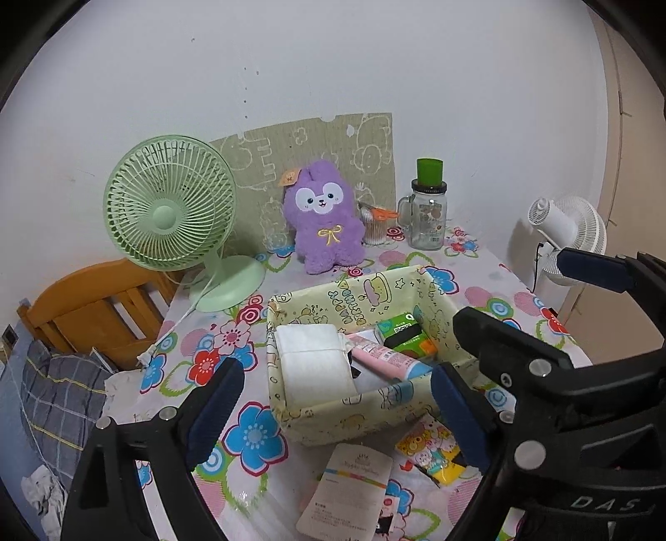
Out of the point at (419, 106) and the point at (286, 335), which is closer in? That's the point at (286, 335).
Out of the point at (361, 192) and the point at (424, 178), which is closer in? That's the point at (424, 178).
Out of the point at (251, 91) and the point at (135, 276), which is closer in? That's the point at (251, 91).
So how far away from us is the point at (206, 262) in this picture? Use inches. 17.8 inches.
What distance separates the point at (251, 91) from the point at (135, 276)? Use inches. My estimate is 20.5 inches.
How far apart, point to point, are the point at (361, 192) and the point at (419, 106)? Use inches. Around 10.2 inches.
